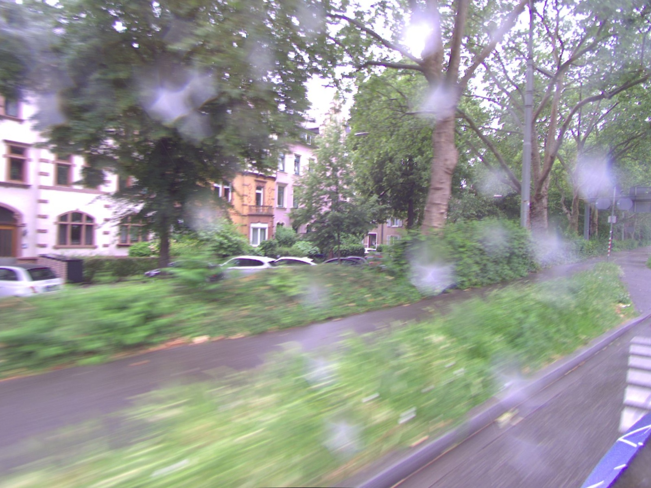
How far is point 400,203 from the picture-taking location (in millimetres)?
33326

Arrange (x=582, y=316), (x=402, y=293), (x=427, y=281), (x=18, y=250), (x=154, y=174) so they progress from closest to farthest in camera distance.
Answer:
(x=582, y=316) → (x=402, y=293) → (x=427, y=281) → (x=154, y=174) → (x=18, y=250)

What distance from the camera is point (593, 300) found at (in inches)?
306

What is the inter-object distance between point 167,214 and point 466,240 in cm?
1009

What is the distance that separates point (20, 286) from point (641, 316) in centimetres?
1657

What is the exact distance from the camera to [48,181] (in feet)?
77.7

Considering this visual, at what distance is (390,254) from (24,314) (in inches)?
276

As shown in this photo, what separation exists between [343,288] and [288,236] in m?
28.0

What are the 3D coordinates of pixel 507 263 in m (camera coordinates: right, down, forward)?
(6.23, 0.65, 14.19)

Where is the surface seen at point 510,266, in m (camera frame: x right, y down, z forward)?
(6.43, 0.76, 14.42)

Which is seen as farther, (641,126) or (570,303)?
(641,126)

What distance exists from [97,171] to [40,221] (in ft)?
40.0

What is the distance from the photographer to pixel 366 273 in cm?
888

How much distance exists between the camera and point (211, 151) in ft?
57.1

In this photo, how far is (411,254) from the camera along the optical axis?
10.4 meters

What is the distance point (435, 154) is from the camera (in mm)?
11017

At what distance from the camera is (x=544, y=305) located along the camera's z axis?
651 centimetres

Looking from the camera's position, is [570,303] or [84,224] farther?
[84,224]

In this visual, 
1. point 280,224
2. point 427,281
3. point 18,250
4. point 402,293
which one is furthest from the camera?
point 280,224

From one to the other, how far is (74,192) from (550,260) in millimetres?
27366

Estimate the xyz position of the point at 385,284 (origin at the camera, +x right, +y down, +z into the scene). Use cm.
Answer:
(129, 83, 878)

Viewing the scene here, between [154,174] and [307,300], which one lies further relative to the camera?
[154,174]

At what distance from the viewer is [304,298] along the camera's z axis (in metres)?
6.98
